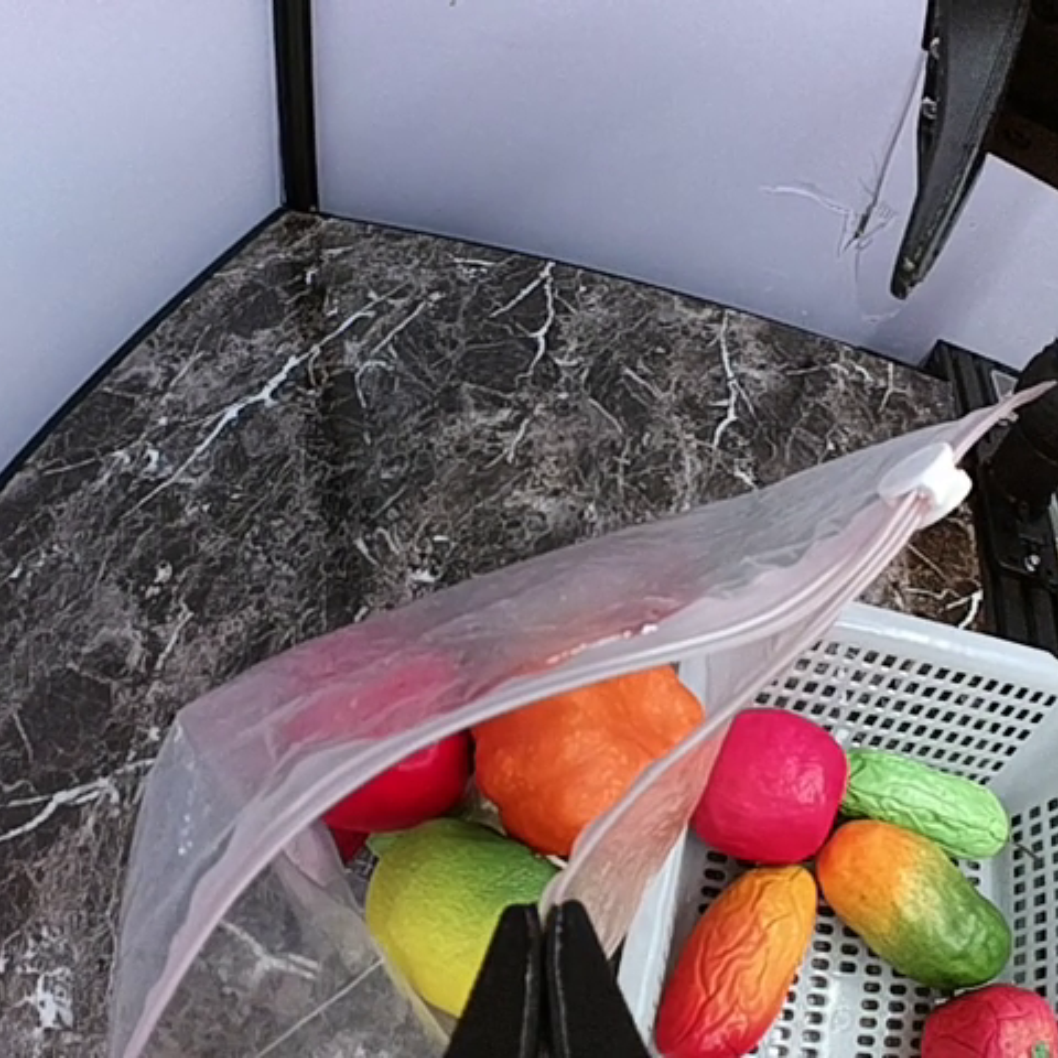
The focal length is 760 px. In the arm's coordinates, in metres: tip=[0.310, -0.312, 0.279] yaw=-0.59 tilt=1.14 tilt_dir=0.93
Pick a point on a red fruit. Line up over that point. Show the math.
Red fruit: pixel (774, 792)
Spot straight below the gripper: (481, 1033)
Offset right in the picture ≈ 0.123 m
Offset up in the picture ≈ 0.095 m
Picture right, in the arm's axes = (cos(yaw), sin(yaw)) = (cos(-0.59), sin(-0.59)) = (0.831, -0.556)
Picture up, in the arm's axes = (-sin(yaw), cos(yaw)) = (0.556, 0.831)
Move = offset right × picture right + offset up × picture up = 0.123 × (0.831, -0.556) + 0.095 × (0.556, 0.831) = (0.155, 0.011) m
Target = tip + move = (0.310, -0.312) + (0.155, 0.011) = (0.465, -0.301) m
Distance to move = √(0.155² + 0.011²) = 0.155 m
Already lined up (within 0.02 m)? 0.155 ≥ 0.02, so no
